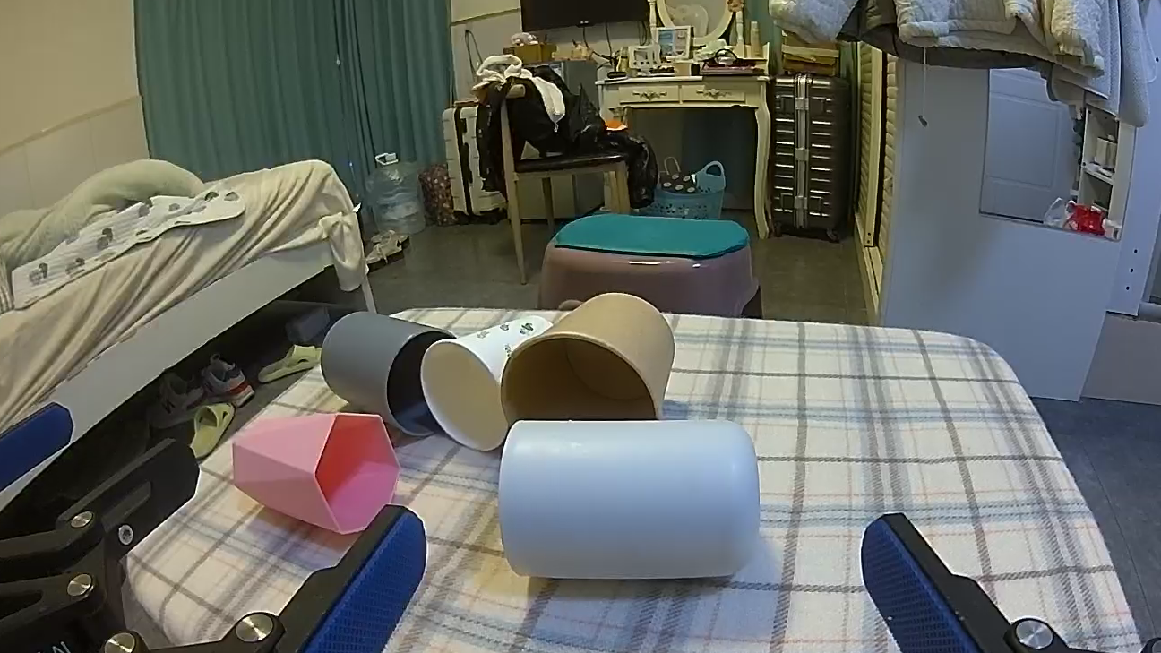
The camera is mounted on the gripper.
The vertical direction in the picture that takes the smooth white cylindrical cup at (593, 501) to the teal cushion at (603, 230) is up.
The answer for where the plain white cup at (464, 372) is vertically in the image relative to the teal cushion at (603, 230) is down.
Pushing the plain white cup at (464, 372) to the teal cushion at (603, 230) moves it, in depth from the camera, farther
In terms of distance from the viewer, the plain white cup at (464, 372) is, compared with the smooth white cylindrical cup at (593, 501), farther.
